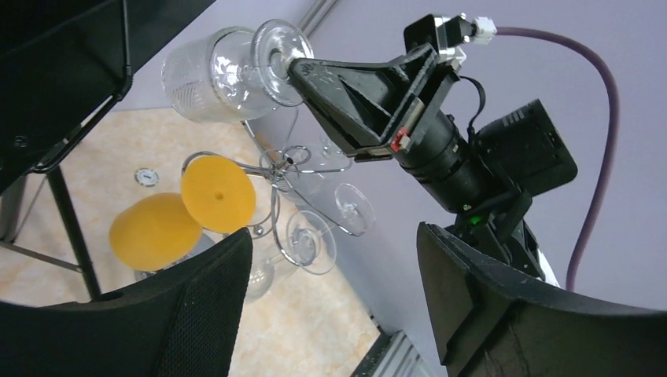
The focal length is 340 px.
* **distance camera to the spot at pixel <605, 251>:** 60 centimetres
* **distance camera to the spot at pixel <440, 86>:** 26 centimetres
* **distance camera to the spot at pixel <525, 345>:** 7 centimetres
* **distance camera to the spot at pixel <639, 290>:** 59 centimetres
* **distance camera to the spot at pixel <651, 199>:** 55 centimetres
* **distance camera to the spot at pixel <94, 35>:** 17 centimetres
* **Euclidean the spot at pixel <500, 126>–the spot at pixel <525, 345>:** 25 centimetres
